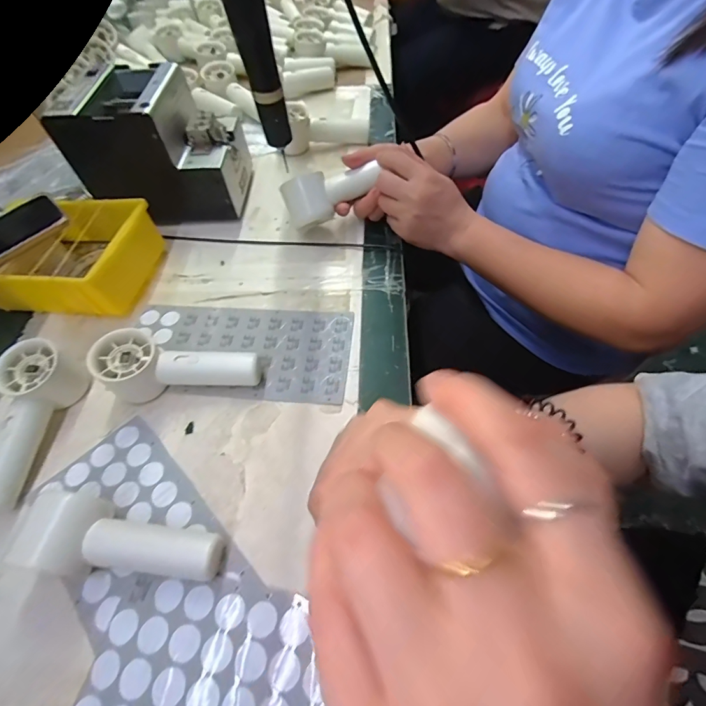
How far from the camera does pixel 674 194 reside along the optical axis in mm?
315

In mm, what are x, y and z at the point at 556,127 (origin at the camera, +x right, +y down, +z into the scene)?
(194, -215, 372)

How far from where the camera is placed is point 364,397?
37.7 centimetres

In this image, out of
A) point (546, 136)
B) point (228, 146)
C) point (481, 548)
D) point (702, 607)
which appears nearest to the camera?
point (481, 548)

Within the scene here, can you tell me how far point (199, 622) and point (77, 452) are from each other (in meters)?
0.199

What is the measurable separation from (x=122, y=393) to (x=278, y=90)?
1.195ft

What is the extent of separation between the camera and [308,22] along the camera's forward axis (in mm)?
753

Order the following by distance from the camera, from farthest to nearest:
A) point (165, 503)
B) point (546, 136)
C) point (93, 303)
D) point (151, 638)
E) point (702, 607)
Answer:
1. point (93, 303)
2. point (546, 136)
3. point (165, 503)
4. point (151, 638)
5. point (702, 607)

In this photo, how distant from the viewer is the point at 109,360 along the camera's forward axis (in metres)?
0.363

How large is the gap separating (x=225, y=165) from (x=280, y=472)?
381 mm

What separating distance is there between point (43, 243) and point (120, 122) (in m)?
0.169

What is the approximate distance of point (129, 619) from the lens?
0.945ft

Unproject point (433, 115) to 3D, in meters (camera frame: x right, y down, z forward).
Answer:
(0.273, -0.807, 1.319)

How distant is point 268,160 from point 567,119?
1.377ft

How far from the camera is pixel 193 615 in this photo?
28.6 cm

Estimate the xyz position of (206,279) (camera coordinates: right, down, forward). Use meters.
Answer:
(-0.180, -0.091, 0.480)

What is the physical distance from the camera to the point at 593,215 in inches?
16.09

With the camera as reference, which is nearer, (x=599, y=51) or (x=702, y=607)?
(x=702, y=607)

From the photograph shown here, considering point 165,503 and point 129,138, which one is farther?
point 129,138

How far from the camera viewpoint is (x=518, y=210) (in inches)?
18.40

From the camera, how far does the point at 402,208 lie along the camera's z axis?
436mm

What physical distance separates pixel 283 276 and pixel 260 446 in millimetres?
211
